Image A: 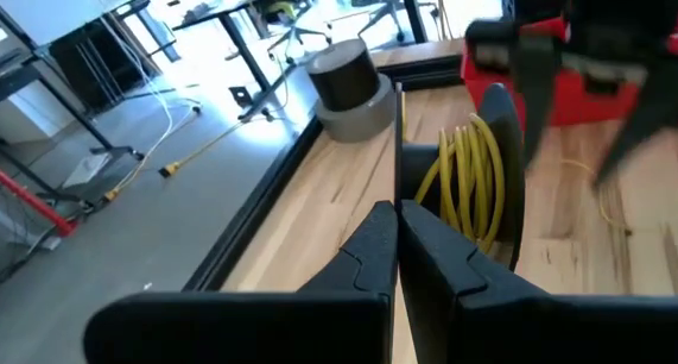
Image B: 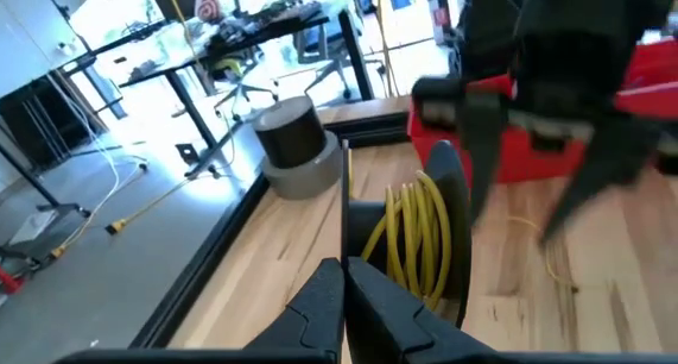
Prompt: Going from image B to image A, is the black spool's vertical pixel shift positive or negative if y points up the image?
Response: positive

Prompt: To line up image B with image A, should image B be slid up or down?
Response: up

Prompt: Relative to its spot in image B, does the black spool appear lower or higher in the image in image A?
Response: higher

